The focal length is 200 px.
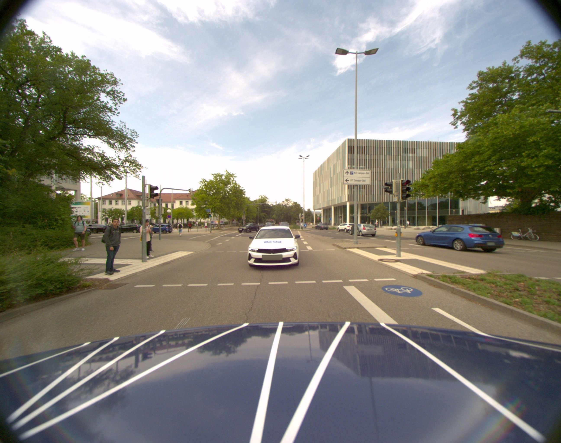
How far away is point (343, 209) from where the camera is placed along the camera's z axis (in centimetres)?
7746

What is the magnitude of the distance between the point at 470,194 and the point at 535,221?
388 inches

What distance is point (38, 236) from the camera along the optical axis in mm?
9200

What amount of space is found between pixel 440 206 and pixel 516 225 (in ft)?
143

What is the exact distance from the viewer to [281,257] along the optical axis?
6328 mm

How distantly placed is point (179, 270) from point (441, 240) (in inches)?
536

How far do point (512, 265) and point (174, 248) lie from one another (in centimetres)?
1663

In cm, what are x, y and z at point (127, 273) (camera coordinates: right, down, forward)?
(-527, 171, 676)

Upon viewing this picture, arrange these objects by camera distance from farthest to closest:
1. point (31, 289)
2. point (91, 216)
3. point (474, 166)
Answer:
point (91, 216) > point (474, 166) > point (31, 289)

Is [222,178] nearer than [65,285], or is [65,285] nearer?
[65,285]

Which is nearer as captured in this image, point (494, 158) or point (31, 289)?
point (31, 289)

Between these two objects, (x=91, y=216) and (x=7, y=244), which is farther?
(x=91, y=216)

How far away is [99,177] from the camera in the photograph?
67.5ft

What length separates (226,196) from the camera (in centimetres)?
4341

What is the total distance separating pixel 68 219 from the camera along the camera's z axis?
1203 centimetres

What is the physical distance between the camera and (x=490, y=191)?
16163 mm

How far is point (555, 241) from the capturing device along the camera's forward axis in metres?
14.8

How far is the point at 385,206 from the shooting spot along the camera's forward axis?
152 feet

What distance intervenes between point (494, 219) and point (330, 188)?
60689 mm

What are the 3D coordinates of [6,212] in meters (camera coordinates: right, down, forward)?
(-12.51, -0.50, 8.94)

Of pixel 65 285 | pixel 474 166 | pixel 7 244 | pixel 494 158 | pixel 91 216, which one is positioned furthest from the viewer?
pixel 91 216

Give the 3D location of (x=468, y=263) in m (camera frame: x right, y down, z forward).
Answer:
(7.09, 1.51, 7.47)

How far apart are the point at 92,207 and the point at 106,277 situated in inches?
1561
